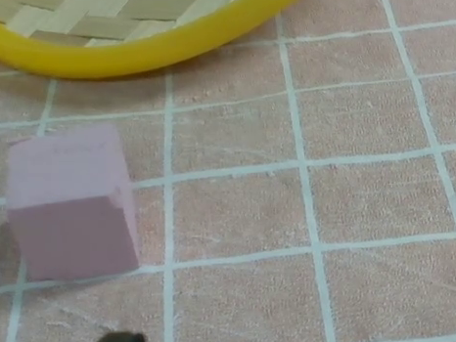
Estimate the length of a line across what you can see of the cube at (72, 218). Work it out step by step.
Actual size: about 4.9 cm
Edges: (58, 131), (82, 279)
Size in the image = sqrt((82 - 58)^2 + (279 - 131)^2) = 150 px
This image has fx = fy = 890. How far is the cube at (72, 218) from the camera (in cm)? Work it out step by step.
Depth = focal length * actual size / size in the image = 890 * 4.9 / 150 = 29.1 cm
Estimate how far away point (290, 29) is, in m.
0.385
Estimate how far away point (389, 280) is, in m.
0.278
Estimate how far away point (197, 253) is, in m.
0.293
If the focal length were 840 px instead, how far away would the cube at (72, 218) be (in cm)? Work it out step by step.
Depth = focal length * actual size / size in the image = 840 * 4.9 / 150 = 27.4 cm
